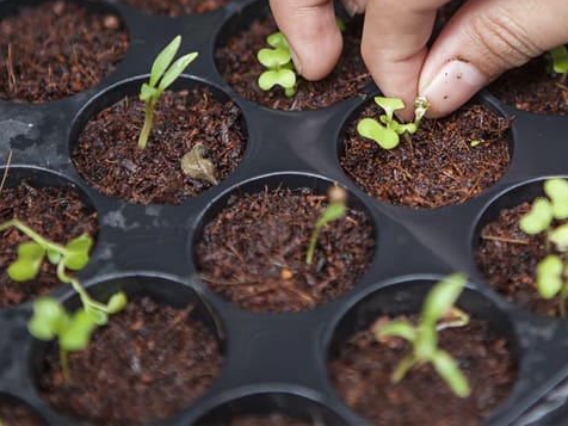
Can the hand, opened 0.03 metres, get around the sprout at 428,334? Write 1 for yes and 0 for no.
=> 1
